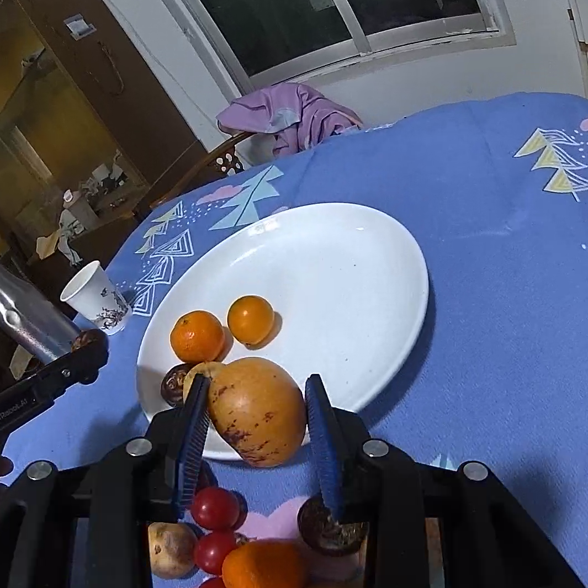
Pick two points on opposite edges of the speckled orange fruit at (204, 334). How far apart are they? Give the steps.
True size ~ 4.6 cm
Endpoints: (170, 342), (223, 331)
Apparent size = sqrt((223 - 170)**2 + (342 - 331)**2) = 54 px
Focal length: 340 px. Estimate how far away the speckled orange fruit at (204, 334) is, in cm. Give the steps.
Depth = focal length * true size / apparent size = 340 * 4.6 / 54 = 29.0 cm
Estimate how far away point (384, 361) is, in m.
0.194
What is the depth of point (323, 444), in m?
0.083
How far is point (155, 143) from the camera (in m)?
1.183
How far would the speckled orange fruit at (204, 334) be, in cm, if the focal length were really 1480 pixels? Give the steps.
Depth = focal length * true size / apparent size = 1480 * 4.6 / 54 = 126.1 cm
